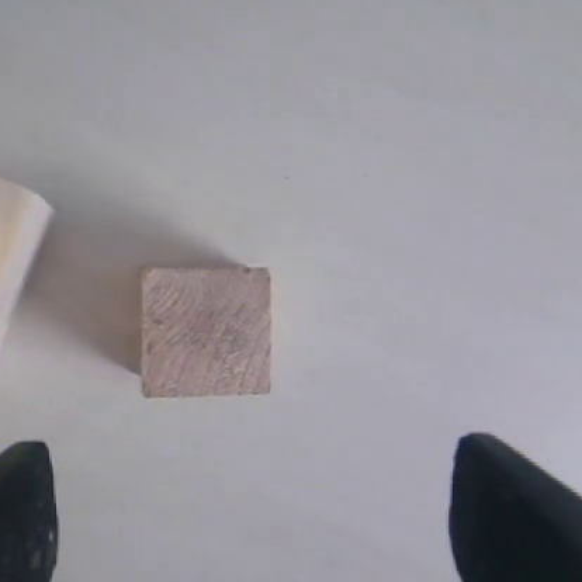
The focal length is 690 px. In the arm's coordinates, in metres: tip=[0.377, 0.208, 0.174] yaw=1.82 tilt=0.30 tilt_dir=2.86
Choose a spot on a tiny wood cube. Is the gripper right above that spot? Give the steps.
Tiny wood cube: pixel (205, 317)
Spot straight below the gripper: (182, 348)
Gap right in the image ≈ 0.009 m
Gap up in the image ≈ 0.011 m
Image right, in the arm's axes = (cos(yaw), sin(yaw)) = (cos(1.82), sin(1.82)) = (-0.247, 0.969)
Image up, in the arm's axes = (-sin(yaw), cos(yaw)) = (-0.969, -0.247)
Move = gap right * image right + gap up * image up = 0.009 * (-0.247, 0.969) + 0.011 * (-0.969, -0.247) = (-0.013, 0.006) m
Goal = tip + move = (0.377, 0.208) + (-0.013, 0.006) = (0.364, 0.214) m
Distance to move = sqrt((-0.013)^2 + 0.006^2) = 0.014 m
Lined up (within 0.02 m)? 0.014 < 0.02, so yes
